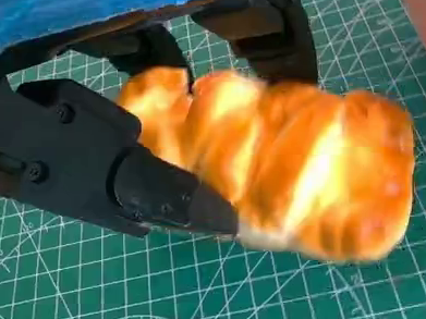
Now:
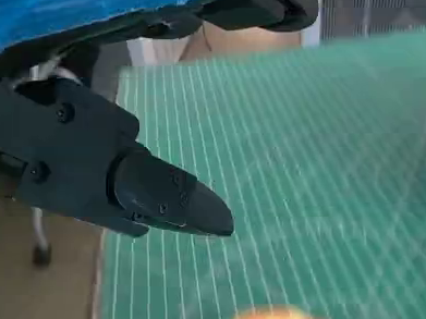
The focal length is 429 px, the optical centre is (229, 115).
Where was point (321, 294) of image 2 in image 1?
out of view
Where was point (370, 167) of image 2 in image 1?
hidden
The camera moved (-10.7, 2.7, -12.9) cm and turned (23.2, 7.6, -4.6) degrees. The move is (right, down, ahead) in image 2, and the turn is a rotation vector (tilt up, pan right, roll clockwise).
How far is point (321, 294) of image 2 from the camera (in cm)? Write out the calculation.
In image 1: out of view, so can't triangulate
Depth ≈ 23.9 cm
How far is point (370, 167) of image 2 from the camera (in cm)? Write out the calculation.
In image 1: hidden, so can't triangulate
Depth ≈ 32.5 cm
